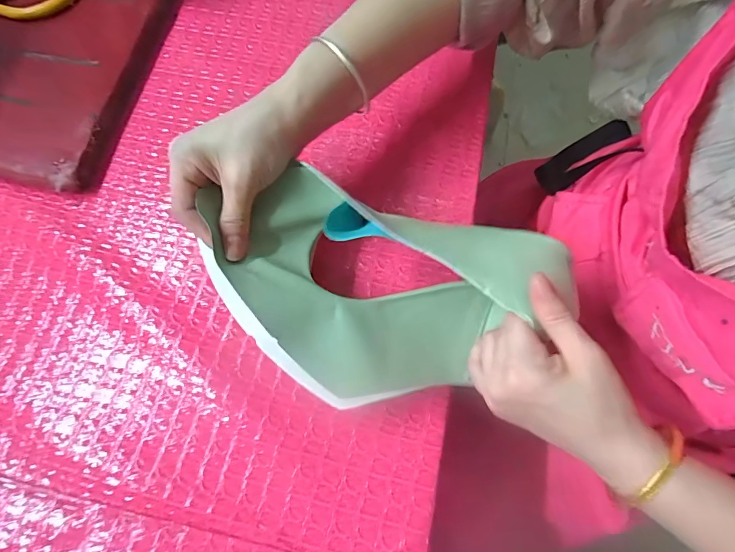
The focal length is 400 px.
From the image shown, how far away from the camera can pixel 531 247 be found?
0.844 ft

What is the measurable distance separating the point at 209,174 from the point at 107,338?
0.168 m

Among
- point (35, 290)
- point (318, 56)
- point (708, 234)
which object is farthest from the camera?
point (35, 290)

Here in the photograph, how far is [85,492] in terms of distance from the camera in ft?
0.916

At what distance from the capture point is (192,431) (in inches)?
11.37

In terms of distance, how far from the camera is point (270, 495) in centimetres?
27.4

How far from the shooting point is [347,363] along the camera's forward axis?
0.253m

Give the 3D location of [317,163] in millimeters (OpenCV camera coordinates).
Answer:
(-44, -99, 348)

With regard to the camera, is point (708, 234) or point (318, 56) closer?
point (708, 234)

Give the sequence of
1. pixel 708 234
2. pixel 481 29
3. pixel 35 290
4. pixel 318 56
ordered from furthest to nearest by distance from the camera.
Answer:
pixel 35 290
pixel 481 29
pixel 318 56
pixel 708 234

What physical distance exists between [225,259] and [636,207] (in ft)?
1.067

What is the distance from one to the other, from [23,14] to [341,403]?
18.63 inches

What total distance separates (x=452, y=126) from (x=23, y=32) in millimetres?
413

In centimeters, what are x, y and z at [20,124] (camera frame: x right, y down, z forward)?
(-30.8, -13.4, 35.1)

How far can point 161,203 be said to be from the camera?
0.342 m

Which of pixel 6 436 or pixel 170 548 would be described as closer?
pixel 170 548

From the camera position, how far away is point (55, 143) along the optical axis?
1.134 feet

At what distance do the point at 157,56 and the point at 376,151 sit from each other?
245mm

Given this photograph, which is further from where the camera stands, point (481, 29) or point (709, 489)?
point (481, 29)

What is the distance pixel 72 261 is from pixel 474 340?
32.8 centimetres

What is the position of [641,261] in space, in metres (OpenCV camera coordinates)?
(0.210, -0.011, 0.303)

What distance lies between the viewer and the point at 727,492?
0.206 meters

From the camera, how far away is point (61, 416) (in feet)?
0.972
